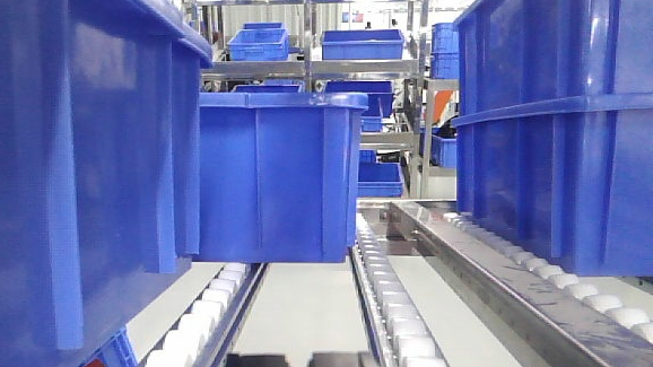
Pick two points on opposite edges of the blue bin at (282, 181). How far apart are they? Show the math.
Actual size ≈ 17.0 cm
Endpoints: (281, 260), (284, 94)
Size in the image = √((284 − 281)² + (260 − 94)²) = 166 px
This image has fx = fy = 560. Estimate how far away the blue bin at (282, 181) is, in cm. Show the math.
Depth = focal length × actual size / size in the image = 560 × 17.0 / 166 = 57.3 cm
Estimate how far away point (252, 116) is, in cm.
55.3
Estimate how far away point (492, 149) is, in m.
0.77
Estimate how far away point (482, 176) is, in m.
0.81
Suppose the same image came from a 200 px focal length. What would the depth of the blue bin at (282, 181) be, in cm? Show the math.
Depth = focal length × actual size / size in the image = 200 × 17.0 / 166 = 20.5 cm
